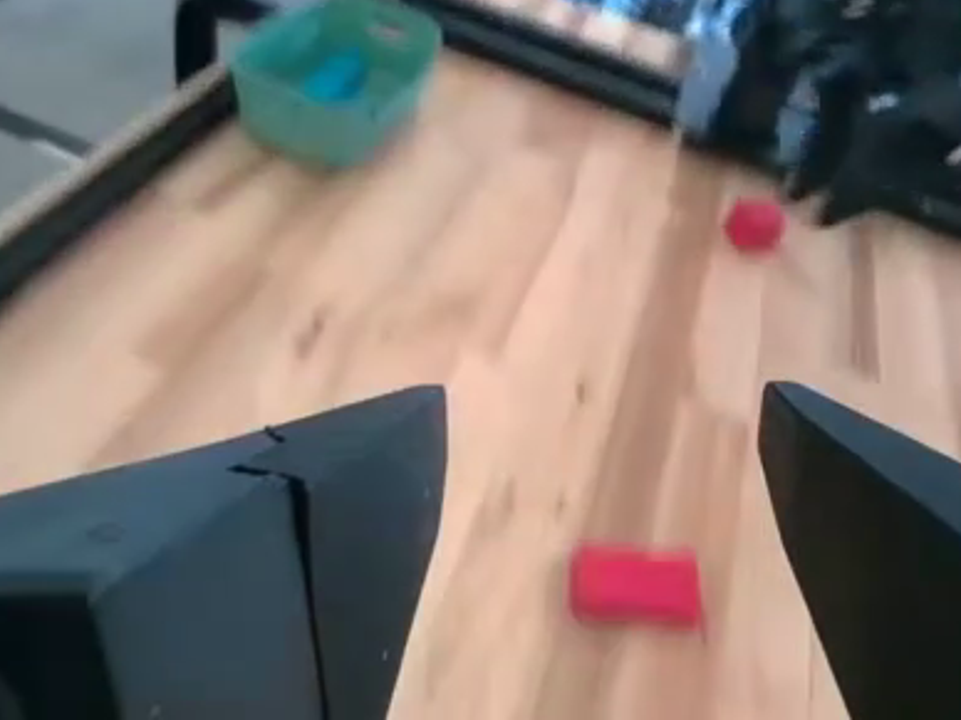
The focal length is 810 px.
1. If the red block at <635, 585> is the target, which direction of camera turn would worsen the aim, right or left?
Left
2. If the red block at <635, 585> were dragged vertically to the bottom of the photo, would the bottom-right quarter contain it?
Yes
